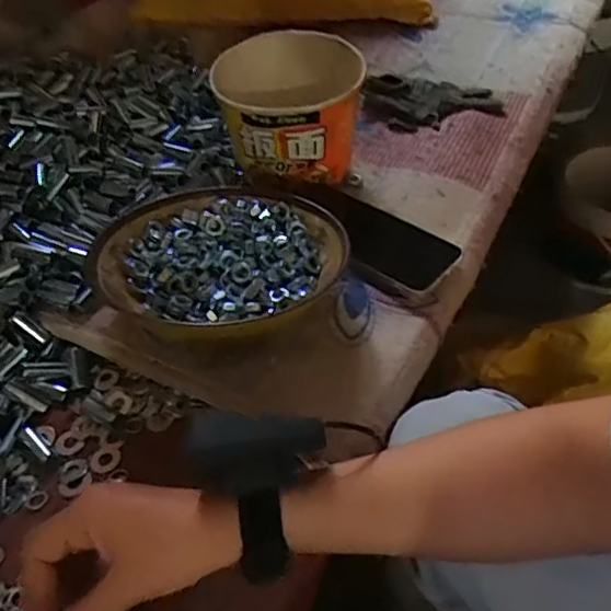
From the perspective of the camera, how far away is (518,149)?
69.3 cm

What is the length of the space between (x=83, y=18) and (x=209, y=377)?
0.593 meters

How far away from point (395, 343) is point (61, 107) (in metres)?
0.430

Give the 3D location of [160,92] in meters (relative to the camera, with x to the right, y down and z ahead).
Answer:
(-0.167, -0.246, 0.731)

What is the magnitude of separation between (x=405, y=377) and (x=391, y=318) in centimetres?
5.6

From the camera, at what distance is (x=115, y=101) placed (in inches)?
27.44

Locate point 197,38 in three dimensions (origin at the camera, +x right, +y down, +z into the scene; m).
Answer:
(-0.144, -0.357, 0.848)

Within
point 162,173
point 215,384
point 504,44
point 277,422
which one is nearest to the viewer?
point 277,422

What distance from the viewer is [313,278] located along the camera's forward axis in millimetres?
492

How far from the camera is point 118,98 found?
70.0 cm

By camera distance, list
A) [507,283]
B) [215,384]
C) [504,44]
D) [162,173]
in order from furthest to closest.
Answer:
[507,283] → [504,44] → [162,173] → [215,384]

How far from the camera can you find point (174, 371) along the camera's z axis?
469 mm

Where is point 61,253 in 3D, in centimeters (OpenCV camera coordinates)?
(-20.3, -4.3, 52.7)

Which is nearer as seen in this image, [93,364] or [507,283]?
[93,364]

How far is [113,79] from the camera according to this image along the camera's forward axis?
0.735 m

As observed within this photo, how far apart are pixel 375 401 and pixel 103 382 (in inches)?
8.25

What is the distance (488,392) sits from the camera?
432 millimetres

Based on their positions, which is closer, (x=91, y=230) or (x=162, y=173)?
(x=91, y=230)

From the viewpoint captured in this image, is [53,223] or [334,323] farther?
[53,223]

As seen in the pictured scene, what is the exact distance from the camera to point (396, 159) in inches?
26.58

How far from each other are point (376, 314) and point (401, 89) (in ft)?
1.186

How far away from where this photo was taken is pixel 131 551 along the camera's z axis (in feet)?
1.046

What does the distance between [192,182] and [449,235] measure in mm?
257
